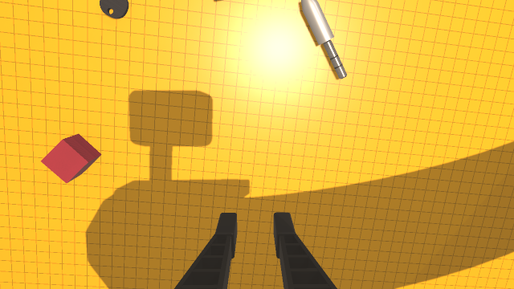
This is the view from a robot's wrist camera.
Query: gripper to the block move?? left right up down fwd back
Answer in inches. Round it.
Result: left by 5 / up by 1 / forward by 3
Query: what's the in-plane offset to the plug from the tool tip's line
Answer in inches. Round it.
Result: right by 2 / up by 4
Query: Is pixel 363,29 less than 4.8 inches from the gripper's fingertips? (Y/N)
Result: N
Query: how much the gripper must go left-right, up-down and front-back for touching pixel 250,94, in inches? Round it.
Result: left by 0 / up by 2 / forward by 4
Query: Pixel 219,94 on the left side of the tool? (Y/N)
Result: Y
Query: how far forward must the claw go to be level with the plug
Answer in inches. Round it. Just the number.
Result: 4
